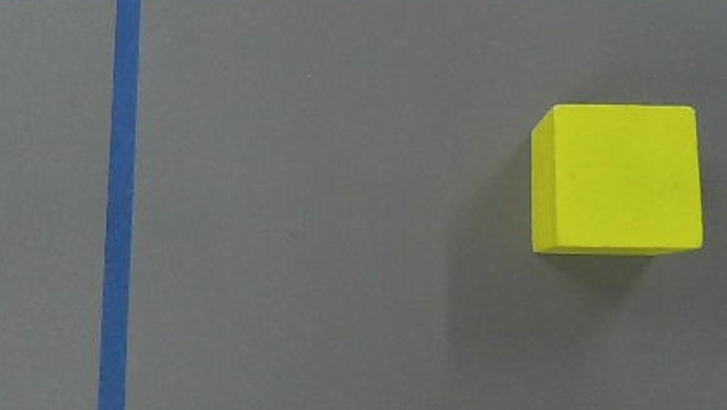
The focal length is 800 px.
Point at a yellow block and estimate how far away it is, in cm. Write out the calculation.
Pixel: (621, 179)
Edge pixels: (617, 105), (617, 254)
Apparent size = 254 − 105 = 149 px
True size ≈ 4.9 cm
Depth = focal length × true size / apparent size = 800 × 4.9 / 149 = 26.3 cm
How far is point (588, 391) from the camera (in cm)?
29.3
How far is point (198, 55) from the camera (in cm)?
31.9
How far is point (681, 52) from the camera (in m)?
0.318
